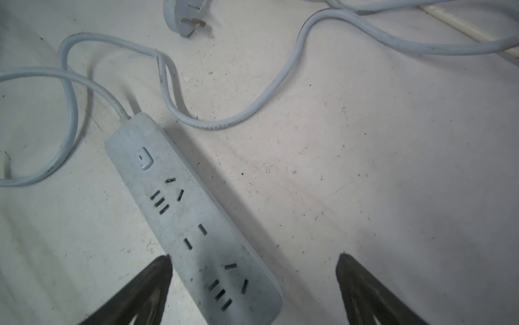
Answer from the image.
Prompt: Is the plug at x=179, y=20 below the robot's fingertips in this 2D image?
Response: no

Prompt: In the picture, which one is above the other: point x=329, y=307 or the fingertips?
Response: the fingertips

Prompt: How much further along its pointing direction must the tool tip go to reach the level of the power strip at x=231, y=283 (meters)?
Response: 0.008 meters

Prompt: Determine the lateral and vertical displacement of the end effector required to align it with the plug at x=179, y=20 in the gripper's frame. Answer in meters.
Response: left by 0.079 meters, then up by 0.127 meters

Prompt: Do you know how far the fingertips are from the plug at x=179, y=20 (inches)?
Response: 9.0 inches

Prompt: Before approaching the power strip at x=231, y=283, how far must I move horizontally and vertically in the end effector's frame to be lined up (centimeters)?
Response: left by 1.4 centimeters, then down by 2.6 centimeters

